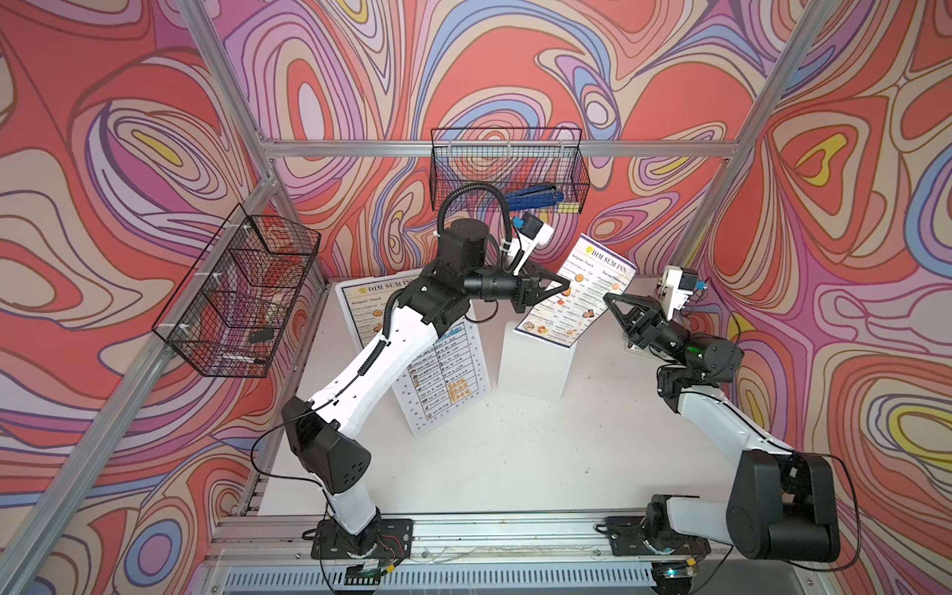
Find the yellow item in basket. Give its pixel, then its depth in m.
(564, 207), 0.855 m
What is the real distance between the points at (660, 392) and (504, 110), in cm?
71.6
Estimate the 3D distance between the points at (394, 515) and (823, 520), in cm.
72.8
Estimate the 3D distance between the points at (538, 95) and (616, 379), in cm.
74.4
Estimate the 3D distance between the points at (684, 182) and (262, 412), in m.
1.296
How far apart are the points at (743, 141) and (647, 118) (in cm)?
24.1
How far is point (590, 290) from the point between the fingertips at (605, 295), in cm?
4.0
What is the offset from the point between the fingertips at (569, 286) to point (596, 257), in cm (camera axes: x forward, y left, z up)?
0.0, -4.4, 4.9
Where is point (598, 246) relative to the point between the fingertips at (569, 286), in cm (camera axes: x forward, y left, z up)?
-0.6, -4.6, 6.6
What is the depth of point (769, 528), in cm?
41.9
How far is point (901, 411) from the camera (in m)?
0.578
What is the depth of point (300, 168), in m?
0.964
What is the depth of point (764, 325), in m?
0.851
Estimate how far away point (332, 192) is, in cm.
101.9
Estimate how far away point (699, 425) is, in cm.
57.9
